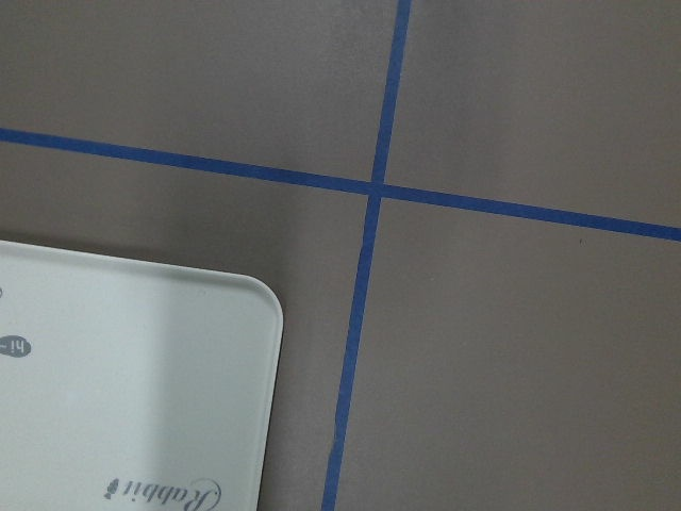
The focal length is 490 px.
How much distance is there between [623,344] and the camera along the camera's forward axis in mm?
388

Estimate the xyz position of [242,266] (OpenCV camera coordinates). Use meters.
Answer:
(-0.077, 0.010, 0.384)

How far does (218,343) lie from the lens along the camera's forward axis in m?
0.380

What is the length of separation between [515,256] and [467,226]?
45 millimetres

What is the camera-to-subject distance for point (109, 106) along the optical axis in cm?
38.4

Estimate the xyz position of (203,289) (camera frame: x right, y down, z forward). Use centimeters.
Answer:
(-10.6, 2.7, 38.0)

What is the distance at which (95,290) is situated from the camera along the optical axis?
37.9 cm

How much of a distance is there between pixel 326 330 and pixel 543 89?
256 millimetres

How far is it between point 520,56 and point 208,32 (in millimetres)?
248

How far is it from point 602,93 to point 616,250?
0.413ft

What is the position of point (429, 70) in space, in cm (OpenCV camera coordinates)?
(7.0, -14.5, 38.8)

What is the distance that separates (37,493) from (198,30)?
0.381 meters

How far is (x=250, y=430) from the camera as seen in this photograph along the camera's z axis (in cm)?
38.0

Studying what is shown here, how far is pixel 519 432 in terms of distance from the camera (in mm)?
386

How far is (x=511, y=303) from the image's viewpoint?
387mm

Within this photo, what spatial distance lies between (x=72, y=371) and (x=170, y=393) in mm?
78

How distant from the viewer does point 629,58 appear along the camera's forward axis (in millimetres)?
390

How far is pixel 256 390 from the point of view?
0.380 metres
